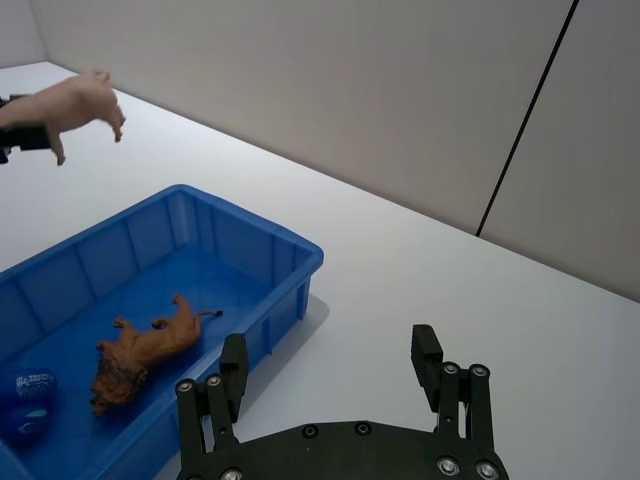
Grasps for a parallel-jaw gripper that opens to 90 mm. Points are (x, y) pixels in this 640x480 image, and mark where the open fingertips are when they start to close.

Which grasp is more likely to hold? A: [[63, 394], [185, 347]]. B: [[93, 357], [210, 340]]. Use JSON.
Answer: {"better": "B", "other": "finger_hits_object"}

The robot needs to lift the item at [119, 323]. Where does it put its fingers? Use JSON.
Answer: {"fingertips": [[110, 325], [174, 379]]}

